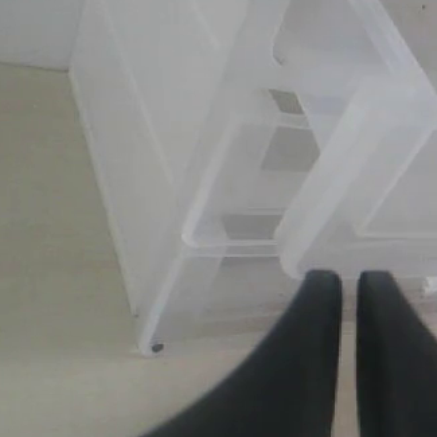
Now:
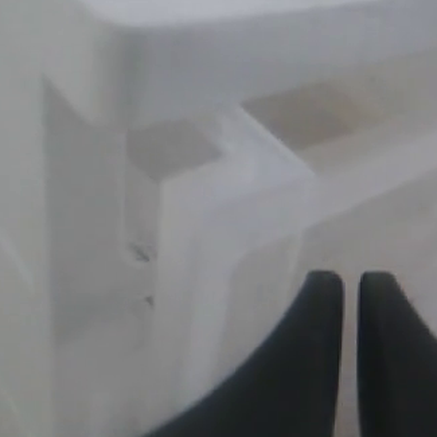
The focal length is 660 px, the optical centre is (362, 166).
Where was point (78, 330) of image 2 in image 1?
[235, 84]
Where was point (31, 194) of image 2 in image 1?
out of view
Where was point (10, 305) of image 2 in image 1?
[195, 77]
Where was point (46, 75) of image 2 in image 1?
out of view
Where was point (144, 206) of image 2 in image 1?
[294, 23]
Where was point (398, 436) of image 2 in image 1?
on the gripper
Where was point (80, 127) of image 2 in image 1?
out of view
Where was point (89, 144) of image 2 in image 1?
out of view
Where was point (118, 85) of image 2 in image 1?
out of view
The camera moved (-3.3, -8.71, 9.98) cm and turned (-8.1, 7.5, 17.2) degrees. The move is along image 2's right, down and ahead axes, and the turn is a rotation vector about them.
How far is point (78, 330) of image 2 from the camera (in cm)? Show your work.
In image 1: (235, 84)
Lens distortion: small
Without the rotation = (235, 84) rotated by (8.1, -7.5, -17.2) degrees = (105, 41)
Disparity in y = 41 − 330 = -289 px
Pixels from centre = 41 − 166 = -125 px
Depth = (focal length × move down − pixels from centre × move ahead) / disparity = (660 × (-8.71) − (-125) × 9.98) / (-289) = (-5748.6 − (-1247.5)) / (-289) = -4501.1 / (-289) = 15.6 cm
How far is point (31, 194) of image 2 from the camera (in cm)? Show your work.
In image 1: out of view, so can't triangulate
Depth by eye ≈ 13.7 cm
